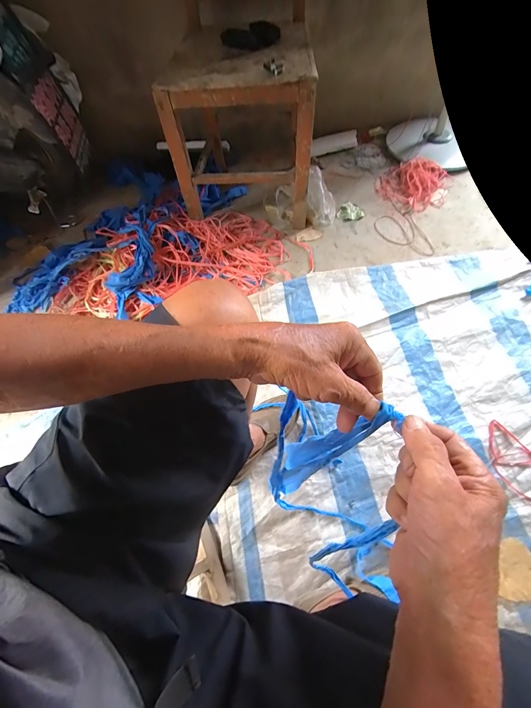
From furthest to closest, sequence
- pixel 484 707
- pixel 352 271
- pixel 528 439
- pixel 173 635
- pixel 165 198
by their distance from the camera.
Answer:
pixel 165 198
pixel 352 271
pixel 528 439
pixel 173 635
pixel 484 707

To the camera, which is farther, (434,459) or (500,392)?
(500,392)

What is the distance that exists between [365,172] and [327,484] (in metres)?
1.386

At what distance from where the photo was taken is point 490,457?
765 millimetres

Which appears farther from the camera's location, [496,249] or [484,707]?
[496,249]

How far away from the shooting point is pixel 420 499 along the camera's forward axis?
0.697ft

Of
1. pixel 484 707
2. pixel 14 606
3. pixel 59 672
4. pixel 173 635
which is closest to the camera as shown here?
pixel 484 707

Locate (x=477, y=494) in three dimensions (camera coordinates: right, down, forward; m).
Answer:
(0.152, 0.100, 0.221)

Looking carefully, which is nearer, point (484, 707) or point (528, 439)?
point (484, 707)

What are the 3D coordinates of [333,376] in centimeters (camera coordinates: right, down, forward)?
(5.4, 1.8, 24.4)

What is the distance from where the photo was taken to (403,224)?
1.230 metres

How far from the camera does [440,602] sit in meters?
0.184

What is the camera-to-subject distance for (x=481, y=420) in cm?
81.1

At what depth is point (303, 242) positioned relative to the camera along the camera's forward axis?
1.185 meters

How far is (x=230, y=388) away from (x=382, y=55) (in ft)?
6.101

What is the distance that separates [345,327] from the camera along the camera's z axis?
26.7cm

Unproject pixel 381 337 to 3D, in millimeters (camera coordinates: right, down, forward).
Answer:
(351, -49, 934)

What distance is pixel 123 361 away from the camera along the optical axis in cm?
22.8

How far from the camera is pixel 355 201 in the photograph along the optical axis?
1.335m

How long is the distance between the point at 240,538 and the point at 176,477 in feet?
1.432

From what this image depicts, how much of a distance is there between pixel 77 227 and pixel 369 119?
1514mm

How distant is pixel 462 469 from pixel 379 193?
1.400 m

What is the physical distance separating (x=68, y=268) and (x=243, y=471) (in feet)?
3.278
